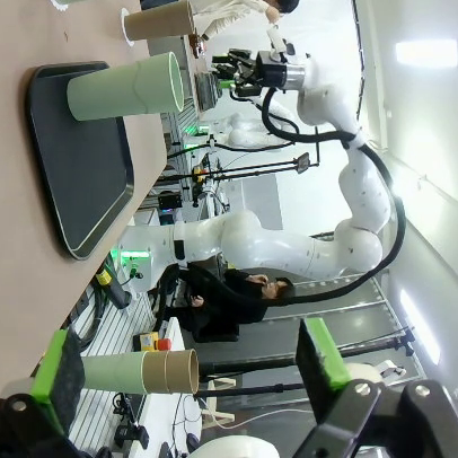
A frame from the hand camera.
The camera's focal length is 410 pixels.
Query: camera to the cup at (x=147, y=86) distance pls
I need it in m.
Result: 0.535 metres
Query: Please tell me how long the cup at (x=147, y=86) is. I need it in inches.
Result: 6.7 inches
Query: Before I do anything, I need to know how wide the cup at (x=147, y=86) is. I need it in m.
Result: 0.069 metres
